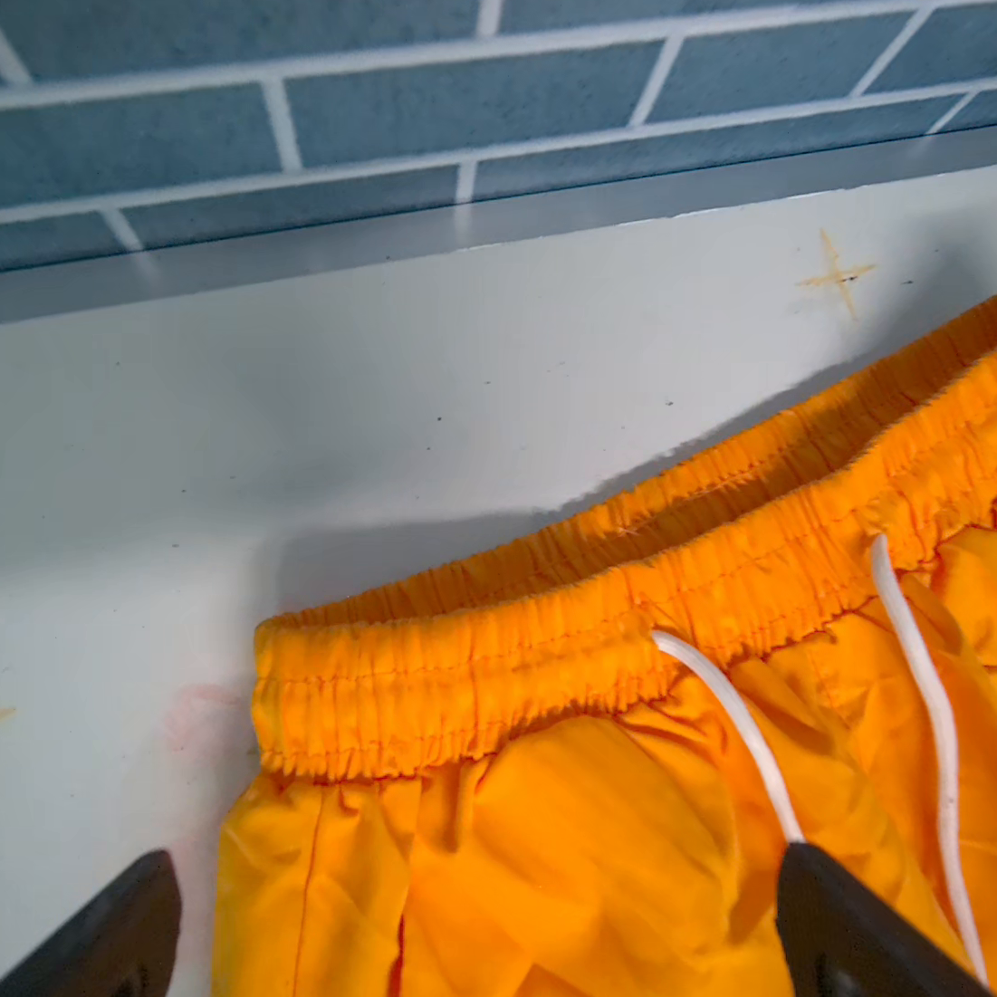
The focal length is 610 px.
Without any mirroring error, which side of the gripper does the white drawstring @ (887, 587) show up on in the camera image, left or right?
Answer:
right
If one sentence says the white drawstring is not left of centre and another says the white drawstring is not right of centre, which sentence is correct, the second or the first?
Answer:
the first
